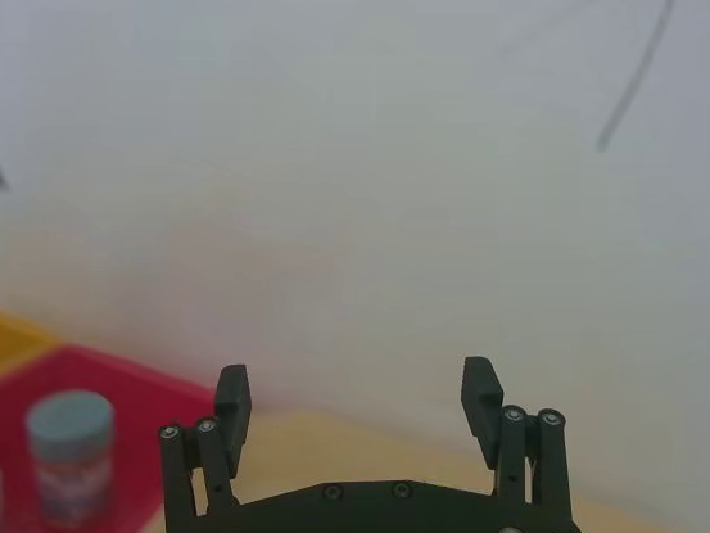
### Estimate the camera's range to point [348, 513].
108mm

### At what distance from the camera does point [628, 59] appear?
261mm

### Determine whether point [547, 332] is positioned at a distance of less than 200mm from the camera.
No

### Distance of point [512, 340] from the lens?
335mm

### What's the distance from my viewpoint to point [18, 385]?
362mm

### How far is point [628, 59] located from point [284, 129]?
204mm

